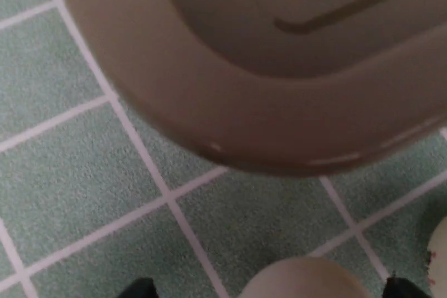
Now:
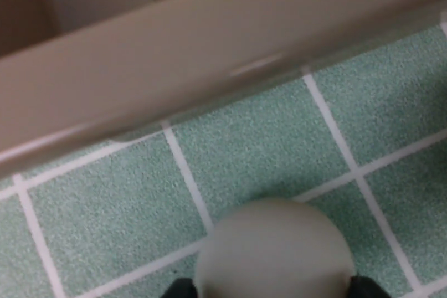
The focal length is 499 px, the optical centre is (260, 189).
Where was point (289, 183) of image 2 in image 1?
[411, 175]
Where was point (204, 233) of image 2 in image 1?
[346, 225]
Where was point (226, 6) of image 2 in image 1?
out of view
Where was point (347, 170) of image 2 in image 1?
out of view
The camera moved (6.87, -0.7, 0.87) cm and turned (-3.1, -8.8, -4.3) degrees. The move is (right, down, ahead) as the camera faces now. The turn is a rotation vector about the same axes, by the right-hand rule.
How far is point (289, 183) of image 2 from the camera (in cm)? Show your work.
Same point in image 1: (411, 175)
Lens distortion: small
With the camera's turn undone = (411, 175) rotated by (3.1, 8.8, 4.3) degrees = (502, 161)
Parallax in x = 502 - 289 = 213 px
Pixels from centre = 502 - 260 = 242 px
Depth = (focal length * move right - pixels from centre * move ahead) / parallax = (499 * 6.87 - 242 * 0.87) / 213 = (3428.13 - 210.54) / 213 = 3217.59 / 213 = 15.1 cm
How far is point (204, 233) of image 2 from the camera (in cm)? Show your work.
Same point in image 1: (346, 225)
Lens distortion: small
With the camera's turn undone = (346, 225) rotated by (3.1, 8.8, 4.3) degrees = (425, 208)
Parallax in x = 425 - 204 = 221 px
Pixels from centre = 425 - 260 = 165 px
Depth = (focal length * move right - pixels from centre * move ahead) / parallax = (499 * 6.87 - 165 * 0.87) / 221 = (3428.13 - 143.55) / 221 = 3284.58 / 221 = 14.9 cm
